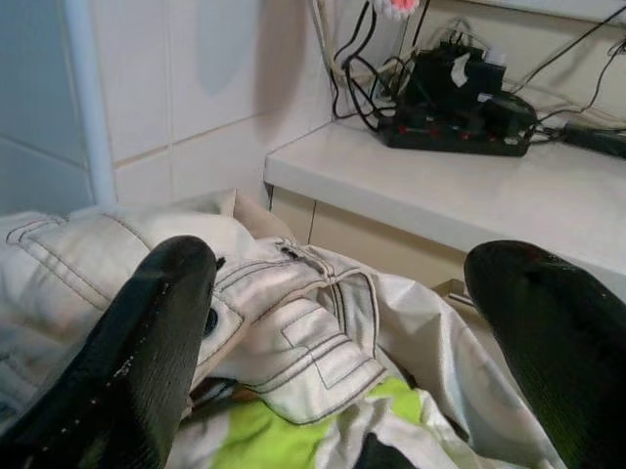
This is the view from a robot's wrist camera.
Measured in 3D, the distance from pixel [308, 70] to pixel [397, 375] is 36 cm.
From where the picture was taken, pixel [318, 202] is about 46 cm away.
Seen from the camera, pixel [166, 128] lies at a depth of 30 cm.
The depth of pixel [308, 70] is 47 cm.
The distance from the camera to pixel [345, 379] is 19 cm.
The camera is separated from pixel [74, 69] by 23 cm.
